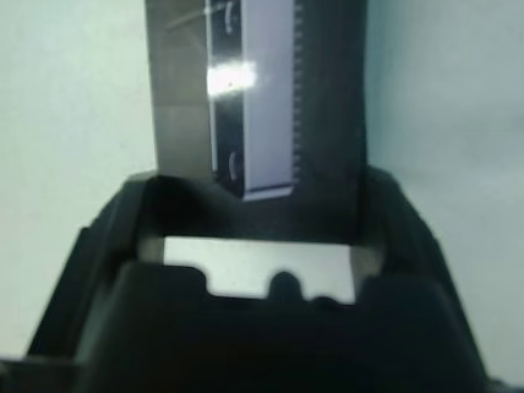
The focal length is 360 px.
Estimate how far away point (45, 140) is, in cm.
15.4
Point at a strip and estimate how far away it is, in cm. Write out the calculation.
Location: (258, 44)
Edge pixels: (243, 54), (294, 54)
Size in the image = 294 - 243 = 51 px
True size ≈ 1.4 cm
Depth = focal length · true size / size in the image = 360 · 1.4 / 51 = 9.9 cm
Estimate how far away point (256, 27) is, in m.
0.10
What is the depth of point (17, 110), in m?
0.15
